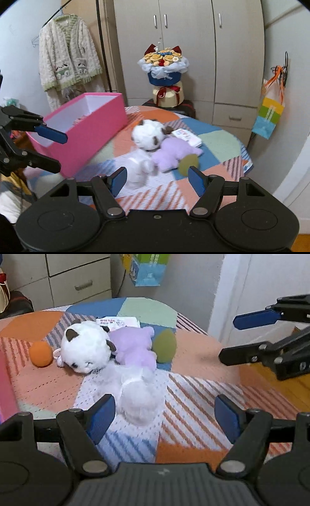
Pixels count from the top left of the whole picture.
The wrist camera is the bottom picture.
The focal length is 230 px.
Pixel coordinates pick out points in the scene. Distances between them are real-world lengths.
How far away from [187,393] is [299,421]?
0.853 feet

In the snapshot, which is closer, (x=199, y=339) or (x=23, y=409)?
(x=23, y=409)

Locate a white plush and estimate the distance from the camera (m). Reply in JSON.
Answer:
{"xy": [87, 351], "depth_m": 0.306}

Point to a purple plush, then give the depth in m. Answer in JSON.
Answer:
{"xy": [132, 348], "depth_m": 0.354}

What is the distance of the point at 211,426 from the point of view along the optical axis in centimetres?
30.7

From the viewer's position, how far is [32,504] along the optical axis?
48mm

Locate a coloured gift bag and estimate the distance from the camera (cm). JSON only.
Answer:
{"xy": [147, 254], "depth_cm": 68.5}

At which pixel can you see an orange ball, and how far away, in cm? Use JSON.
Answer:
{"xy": [41, 354], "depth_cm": 33.8}

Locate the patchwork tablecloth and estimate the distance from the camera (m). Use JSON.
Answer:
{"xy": [191, 351], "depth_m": 0.409}

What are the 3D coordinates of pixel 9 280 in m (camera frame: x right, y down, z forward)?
(-0.608, -0.383, 0.763)

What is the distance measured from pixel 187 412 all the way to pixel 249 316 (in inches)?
5.97

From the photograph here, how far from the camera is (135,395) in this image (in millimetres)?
280

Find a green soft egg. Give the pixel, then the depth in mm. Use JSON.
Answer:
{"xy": [164, 346], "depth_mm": 367}

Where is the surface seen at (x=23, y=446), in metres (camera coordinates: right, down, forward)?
(-0.045, 0.024, 0.069)

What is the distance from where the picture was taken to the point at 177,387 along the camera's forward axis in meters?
0.350

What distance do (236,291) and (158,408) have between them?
612mm

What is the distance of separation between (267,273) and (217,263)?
315 mm

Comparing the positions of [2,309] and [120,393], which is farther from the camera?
[2,309]

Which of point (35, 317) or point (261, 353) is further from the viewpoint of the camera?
point (35, 317)

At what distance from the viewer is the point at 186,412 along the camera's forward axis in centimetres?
32.1

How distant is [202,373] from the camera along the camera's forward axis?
1.225ft

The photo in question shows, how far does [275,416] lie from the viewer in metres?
0.318

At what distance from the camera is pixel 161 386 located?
0.349 m
